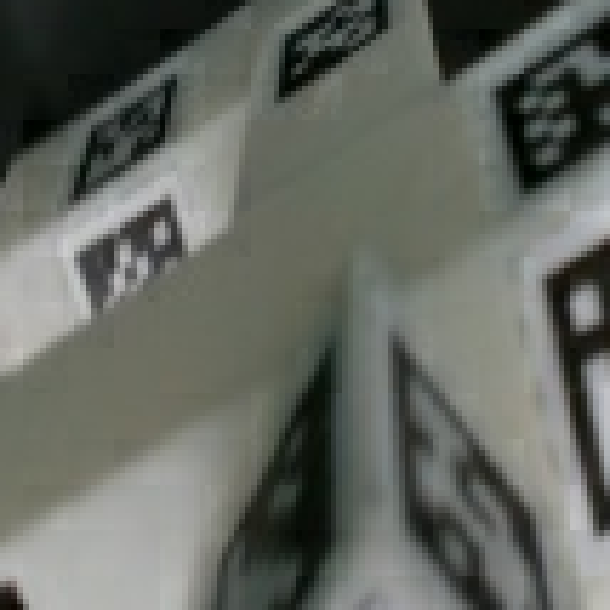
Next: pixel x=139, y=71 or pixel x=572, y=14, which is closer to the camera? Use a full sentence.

Out of pixel x=139, y=71 and pixel x=572, y=14, closest to the camera is pixel x=572, y=14.

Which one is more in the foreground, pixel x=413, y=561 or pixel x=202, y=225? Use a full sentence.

The nearer to the camera, of pixel x=413, y=561 and pixel x=202, y=225, is pixel x=413, y=561.

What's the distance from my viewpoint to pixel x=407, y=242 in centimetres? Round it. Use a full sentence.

The distance from the camera to pixel x=407, y=242 is 10 centimeters.

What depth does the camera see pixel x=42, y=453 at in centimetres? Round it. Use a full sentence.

The image puts pixel x=42, y=453 at a depth of 11 centimeters.

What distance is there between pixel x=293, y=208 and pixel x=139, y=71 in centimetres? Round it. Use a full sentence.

Taking depth into account, pixel x=293, y=208 and pixel x=139, y=71 are 9 centimeters apart.

